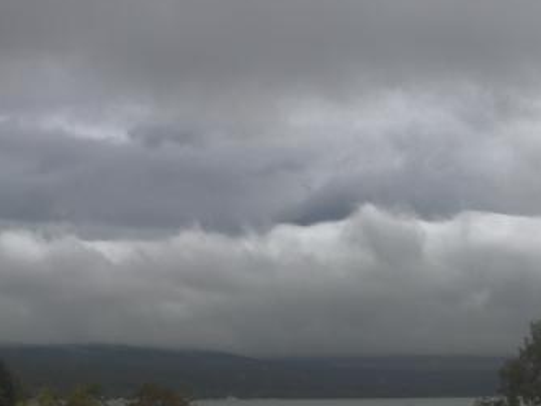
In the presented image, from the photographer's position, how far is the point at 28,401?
42.6 m

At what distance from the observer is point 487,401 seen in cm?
5288

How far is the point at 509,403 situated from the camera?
171ft

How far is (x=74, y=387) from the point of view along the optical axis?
39645 millimetres
